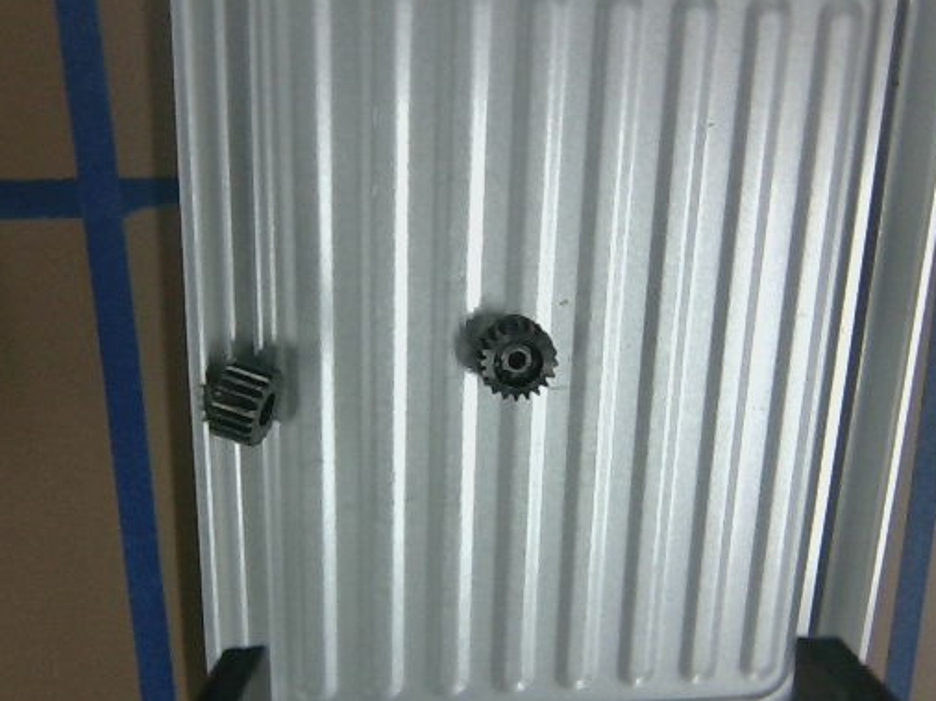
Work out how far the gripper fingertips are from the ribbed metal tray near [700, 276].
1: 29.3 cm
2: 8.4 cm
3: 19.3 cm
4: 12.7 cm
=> 4: 12.7 cm
